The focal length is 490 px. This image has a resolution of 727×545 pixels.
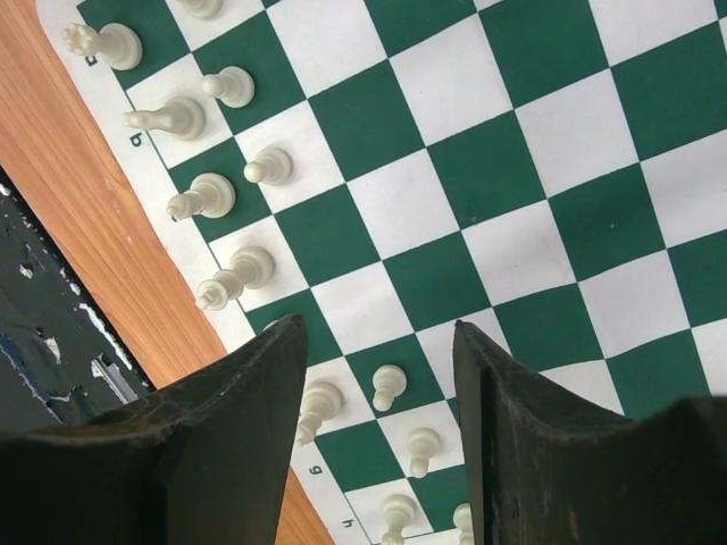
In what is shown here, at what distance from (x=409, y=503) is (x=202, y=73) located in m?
0.228

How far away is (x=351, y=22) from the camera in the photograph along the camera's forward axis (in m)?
0.188

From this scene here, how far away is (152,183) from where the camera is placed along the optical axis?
0.229 metres

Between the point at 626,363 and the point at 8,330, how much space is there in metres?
0.318

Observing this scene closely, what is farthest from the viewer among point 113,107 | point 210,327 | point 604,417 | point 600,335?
point 210,327

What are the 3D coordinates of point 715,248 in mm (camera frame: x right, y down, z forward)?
(138, -10, 181)

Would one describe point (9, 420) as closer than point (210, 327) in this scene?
No

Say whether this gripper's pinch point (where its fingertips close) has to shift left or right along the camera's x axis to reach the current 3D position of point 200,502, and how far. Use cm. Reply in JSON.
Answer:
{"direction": "left", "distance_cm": 2.8}

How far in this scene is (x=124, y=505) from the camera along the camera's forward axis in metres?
0.058

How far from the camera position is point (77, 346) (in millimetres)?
274

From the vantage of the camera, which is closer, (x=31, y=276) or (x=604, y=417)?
(x=604, y=417)

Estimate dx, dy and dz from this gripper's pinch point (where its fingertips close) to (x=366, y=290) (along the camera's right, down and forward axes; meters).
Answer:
(-0.003, -0.009, 0.072)

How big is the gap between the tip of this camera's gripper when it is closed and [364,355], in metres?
0.086

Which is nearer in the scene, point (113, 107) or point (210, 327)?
point (113, 107)

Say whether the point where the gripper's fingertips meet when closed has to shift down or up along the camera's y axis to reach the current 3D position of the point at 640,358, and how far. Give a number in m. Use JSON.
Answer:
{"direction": "down", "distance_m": 0.020}

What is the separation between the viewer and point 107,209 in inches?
9.51

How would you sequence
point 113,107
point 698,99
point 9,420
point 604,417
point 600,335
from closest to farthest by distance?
point 604,417, point 698,99, point 600,335, point 113,107, point 9,420

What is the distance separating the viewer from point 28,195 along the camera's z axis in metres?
0.249

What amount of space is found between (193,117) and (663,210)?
0.639 ft

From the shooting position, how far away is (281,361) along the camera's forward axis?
116 millimetres

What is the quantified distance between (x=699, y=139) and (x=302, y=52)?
0.509ft

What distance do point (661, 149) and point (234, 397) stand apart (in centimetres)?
17.5

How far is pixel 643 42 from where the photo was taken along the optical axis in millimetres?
166

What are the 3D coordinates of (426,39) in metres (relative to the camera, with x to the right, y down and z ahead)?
(0.024, -0.089, 0.183)

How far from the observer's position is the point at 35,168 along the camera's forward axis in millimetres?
243

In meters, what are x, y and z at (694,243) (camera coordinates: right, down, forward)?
(0.131, -0.011, 0.182)

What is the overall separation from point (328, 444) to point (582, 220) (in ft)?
0.542
